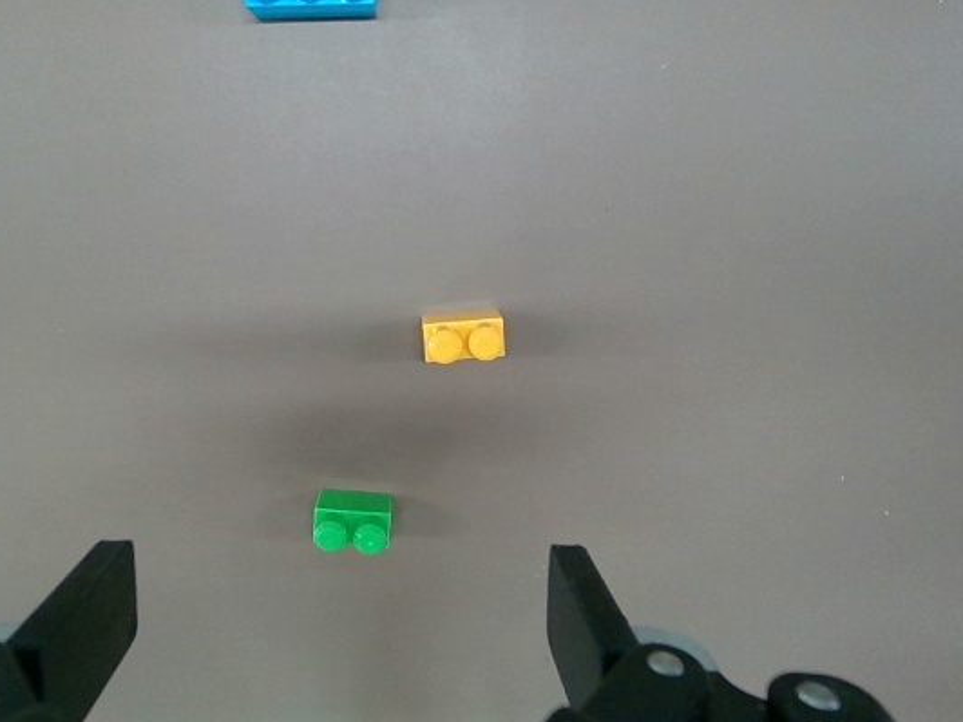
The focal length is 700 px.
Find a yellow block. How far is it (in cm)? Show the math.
Position in the image: (453, 337)
Edge pixels: (425, 340), (504, 333)
Apparent span = √((504 - 425)² + (340 - 333)²) = 79 px
Real span ≈ 6.0 cm
Depth = focal length × real span / apparent span = 700 × 6.0 / 79 = 53.2 cm
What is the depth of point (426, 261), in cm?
57.3
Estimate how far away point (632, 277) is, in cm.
57.4
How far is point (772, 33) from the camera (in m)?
0.541
